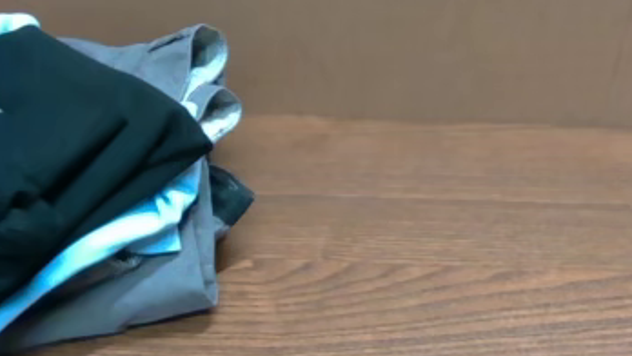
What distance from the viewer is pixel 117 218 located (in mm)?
315

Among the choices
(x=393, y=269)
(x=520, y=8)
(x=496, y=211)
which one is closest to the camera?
(x=393, y=269)

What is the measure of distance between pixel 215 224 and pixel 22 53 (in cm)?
15.0

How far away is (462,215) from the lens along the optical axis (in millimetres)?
449

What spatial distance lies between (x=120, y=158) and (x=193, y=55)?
191 millimetres

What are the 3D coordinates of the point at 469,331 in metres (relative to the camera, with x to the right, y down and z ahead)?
(0.091, 0.091, 0.338)

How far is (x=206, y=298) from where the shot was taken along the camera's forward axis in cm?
33.6

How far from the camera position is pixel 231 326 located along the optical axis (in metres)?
0.35

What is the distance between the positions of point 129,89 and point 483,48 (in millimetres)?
353

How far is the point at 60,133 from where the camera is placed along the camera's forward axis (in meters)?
0.31

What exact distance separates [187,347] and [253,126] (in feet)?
0.99

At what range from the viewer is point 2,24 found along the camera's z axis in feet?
1.47

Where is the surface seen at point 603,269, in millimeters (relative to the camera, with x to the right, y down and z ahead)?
(197, 63, 383)

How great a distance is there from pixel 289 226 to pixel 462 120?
255mm

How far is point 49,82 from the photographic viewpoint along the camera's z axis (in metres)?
0.35

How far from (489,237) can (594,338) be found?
0.11 metres

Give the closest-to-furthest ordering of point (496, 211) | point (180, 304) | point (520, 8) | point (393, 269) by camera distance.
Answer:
1. point (180, 304)
2. point (393, 269)
3. point (496, 211)
4. point (520, 8)

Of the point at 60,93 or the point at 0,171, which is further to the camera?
the point at 60,93

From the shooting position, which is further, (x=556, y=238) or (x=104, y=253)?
(x=556, y=238)

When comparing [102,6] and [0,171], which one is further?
[102,6]

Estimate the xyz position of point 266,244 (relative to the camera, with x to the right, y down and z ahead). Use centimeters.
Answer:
(-3.4, 4.7, 42.2)

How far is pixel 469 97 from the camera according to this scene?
592mm

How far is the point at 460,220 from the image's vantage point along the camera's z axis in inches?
17.46
